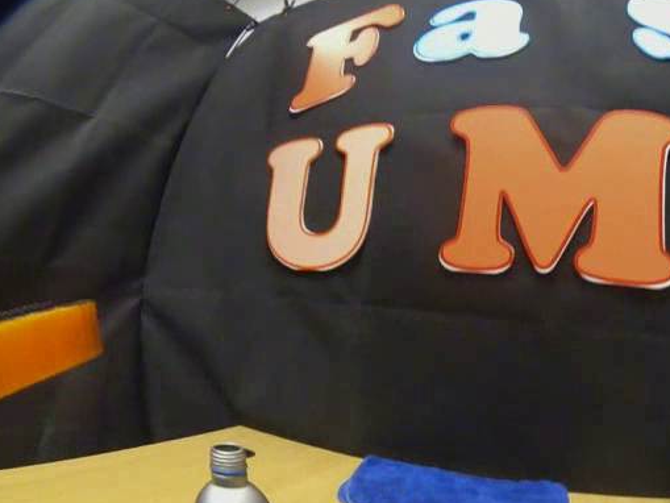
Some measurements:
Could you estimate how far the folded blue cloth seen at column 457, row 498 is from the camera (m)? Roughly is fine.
about 0.47 m
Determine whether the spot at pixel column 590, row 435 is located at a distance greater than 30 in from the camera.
no
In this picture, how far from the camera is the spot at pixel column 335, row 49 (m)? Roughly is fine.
about 0.88 m
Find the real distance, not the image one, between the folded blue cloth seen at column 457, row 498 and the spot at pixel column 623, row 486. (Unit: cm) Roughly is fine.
about 26 cm
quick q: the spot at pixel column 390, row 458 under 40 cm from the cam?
no
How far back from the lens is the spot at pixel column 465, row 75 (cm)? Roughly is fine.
about 67 cm
